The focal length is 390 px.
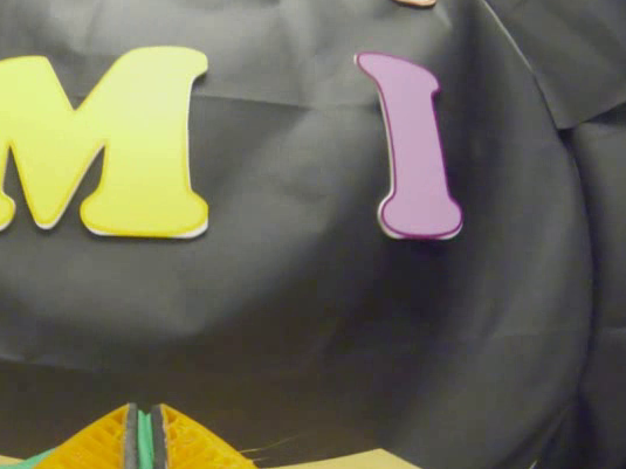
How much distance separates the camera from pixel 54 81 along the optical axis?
37.6cm

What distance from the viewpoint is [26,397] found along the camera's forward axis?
276 mm

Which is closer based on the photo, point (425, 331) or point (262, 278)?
point (262, 278)

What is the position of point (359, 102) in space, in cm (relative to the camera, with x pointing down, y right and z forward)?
(-20.4, 8.1, 50.1)

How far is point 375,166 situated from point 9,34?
0.609 meters

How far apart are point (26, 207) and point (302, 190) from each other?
1.046 feet

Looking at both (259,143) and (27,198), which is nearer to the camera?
(27,198)

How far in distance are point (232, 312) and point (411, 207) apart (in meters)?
0.264

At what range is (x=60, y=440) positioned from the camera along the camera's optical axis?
0.947ft

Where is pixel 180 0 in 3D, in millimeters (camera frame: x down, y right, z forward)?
(-465, -175, 505)

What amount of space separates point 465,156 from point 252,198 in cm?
35.5

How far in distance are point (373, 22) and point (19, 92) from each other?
635 millimetres

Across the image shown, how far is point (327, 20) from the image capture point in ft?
1.918

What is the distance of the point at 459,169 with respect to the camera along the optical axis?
1.732 feet

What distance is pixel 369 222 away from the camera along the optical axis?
1.471ft

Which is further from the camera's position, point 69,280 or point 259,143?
point 259,143

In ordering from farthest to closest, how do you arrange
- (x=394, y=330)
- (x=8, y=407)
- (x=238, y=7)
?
(x=238, y=7), (x=394, y=330), (x=8, y=407)

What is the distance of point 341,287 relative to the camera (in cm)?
42.4

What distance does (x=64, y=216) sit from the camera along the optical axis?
33.5 centimetres

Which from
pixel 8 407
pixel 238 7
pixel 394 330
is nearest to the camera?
pixel 8 407

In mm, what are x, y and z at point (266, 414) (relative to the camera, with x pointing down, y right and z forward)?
(233, -36, 387)

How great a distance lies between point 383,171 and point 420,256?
12.7 centimetres

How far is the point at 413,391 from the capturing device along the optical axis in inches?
18.30
